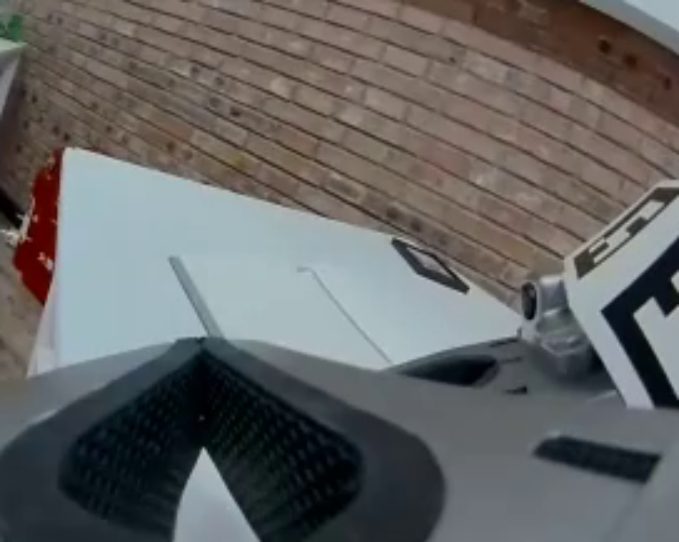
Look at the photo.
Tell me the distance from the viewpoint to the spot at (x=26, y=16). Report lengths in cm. 95 centimetres
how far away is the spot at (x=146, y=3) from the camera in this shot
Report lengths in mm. 891 millimetres
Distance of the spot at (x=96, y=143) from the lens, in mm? 1042 millimetres
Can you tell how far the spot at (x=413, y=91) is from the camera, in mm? 882 millimetres
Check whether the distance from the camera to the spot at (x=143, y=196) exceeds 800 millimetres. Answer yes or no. No
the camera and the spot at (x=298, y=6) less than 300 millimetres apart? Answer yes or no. No
